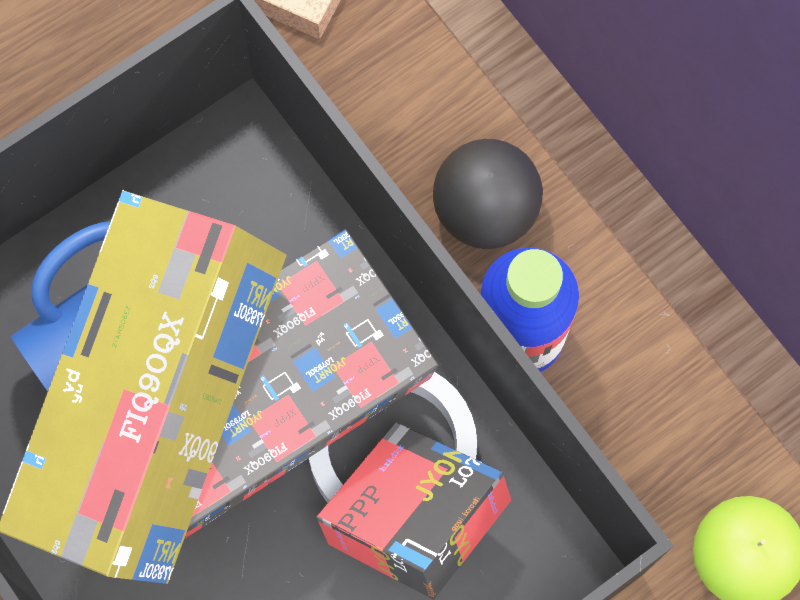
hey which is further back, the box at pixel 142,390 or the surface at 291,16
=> The surface at 291,16
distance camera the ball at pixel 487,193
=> 106.0 centimeters
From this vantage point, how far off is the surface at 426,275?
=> 104.8 centimeters
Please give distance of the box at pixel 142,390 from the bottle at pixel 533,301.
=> 21.9 centimeters
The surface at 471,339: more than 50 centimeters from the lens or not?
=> Yes
